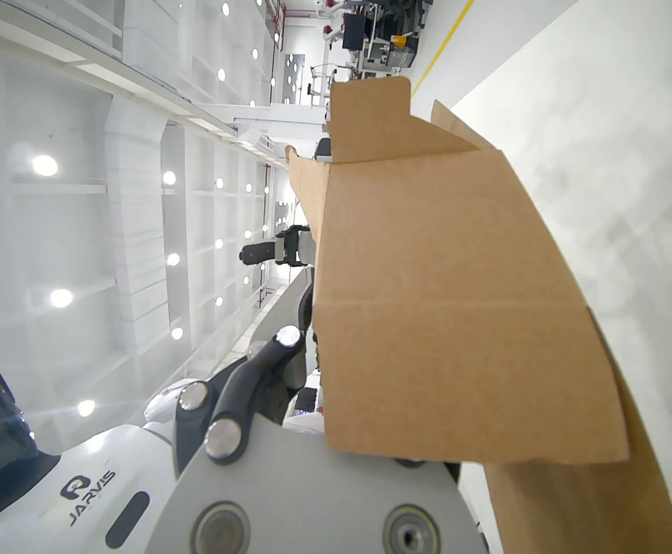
<question>What's the z-distance of the wall near x=140, y=210 from the camera (meters)? Leave out the unit.</question>
<answer>4.01</answer>
<question>Could you estimate how far the surface at x=154, y=385 is from the camera (meters)? Leave out the unit.</question>
<answer>4.22</answer>
<question>How far does the surface at x=193, y=349 lie from the point of view of this shot (meters)? Leave out the unit.</question>
<answer>5.03</answer>
